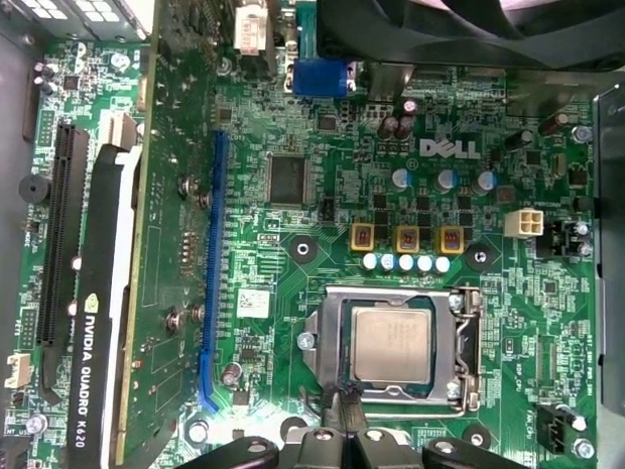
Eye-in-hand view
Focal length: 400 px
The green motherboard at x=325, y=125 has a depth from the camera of 7 inches.
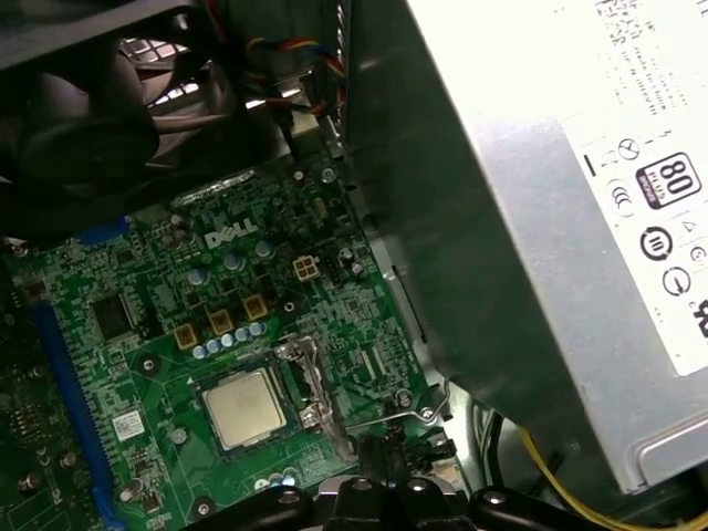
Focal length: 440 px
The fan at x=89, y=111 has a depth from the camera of 4 inches.
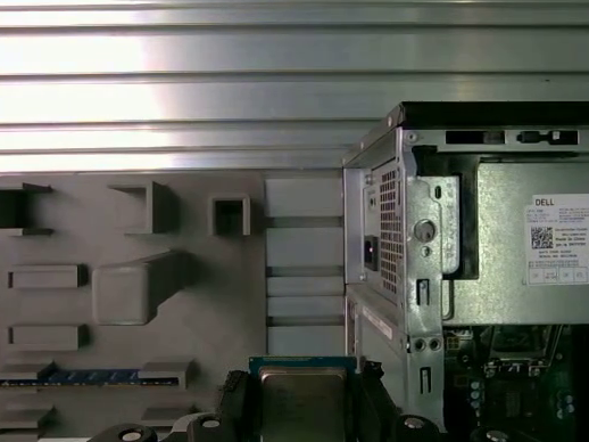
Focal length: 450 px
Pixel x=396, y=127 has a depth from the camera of 8 inches.
